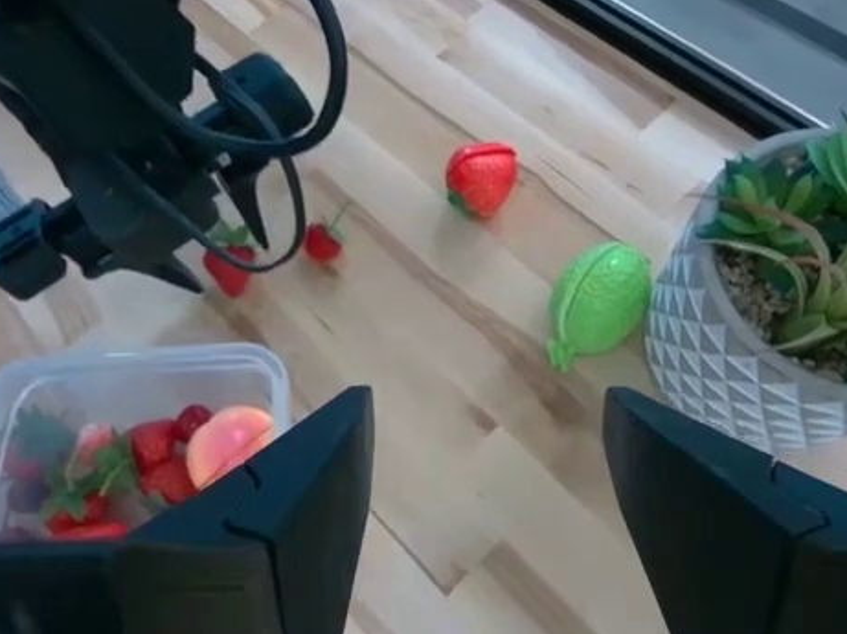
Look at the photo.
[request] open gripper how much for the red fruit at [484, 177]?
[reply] 4.7 cm.
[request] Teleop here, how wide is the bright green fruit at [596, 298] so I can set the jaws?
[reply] 5.3 cm.
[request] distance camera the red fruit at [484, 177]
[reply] 38.3 cm.
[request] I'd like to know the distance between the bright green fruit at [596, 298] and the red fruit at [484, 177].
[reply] 10.8 cm.
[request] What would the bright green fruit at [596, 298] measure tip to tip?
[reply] 8.0 cm.
